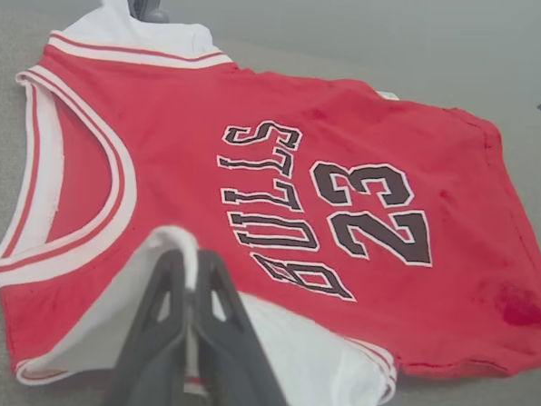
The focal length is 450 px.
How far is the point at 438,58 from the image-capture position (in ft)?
3.163

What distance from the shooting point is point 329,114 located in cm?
40.4

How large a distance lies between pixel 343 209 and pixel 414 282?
0.230 feet

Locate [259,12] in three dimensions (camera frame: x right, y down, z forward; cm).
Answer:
(-2.1, -31.6, 76.4)

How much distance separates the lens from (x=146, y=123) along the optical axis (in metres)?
0.314

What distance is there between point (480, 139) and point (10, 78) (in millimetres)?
419

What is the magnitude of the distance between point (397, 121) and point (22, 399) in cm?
38.6

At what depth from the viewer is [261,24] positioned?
785mm

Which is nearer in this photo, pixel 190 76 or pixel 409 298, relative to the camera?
pixel 409 298

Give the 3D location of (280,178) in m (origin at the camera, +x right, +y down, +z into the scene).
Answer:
(0.007, -0.017, 0.330)

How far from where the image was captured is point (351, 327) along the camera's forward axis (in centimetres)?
27.7

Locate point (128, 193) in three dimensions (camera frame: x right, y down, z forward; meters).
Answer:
(-0.087, -0.006, 0.265)

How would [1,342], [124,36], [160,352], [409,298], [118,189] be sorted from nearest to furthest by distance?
[160,352]
[1,342]
[118,189]
[409,298]
[124,36]

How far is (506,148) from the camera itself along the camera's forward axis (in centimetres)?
54.5

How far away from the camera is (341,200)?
345 millimetres

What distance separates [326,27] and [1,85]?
0.646 meters

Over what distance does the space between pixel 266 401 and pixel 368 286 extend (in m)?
0.250

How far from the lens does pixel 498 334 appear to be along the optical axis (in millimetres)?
316

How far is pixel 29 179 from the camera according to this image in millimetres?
247

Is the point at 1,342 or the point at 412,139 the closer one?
the point at 1,342

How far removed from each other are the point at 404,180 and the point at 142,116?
213 millimetres

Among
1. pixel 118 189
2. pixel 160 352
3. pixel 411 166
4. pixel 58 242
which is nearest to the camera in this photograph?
pixel 160 352

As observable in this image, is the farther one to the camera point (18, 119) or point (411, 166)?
point (411, 166)
